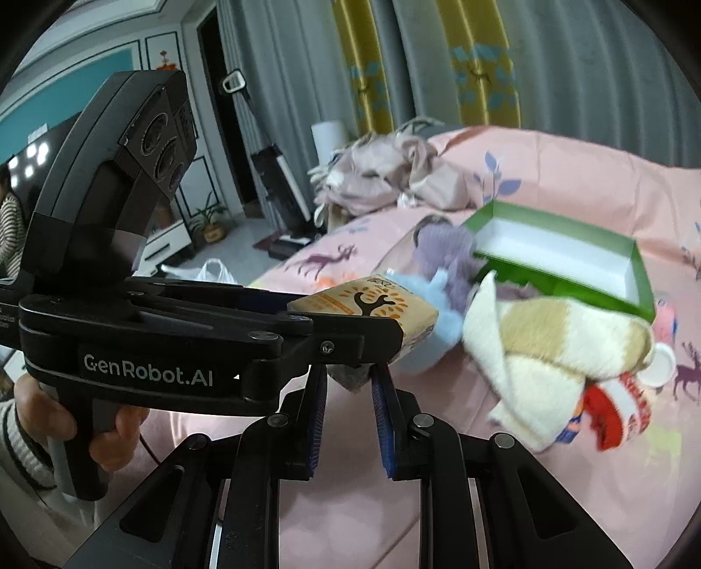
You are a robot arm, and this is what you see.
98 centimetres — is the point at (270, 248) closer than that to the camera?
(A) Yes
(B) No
(B)

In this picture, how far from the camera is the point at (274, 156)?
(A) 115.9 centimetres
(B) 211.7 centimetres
(A)

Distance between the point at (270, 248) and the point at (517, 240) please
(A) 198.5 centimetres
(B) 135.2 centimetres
(B)

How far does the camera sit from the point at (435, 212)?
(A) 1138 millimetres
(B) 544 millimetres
(B)

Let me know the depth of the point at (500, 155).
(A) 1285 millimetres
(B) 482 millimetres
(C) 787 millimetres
(B)

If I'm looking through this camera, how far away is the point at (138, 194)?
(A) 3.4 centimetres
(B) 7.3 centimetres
(B)

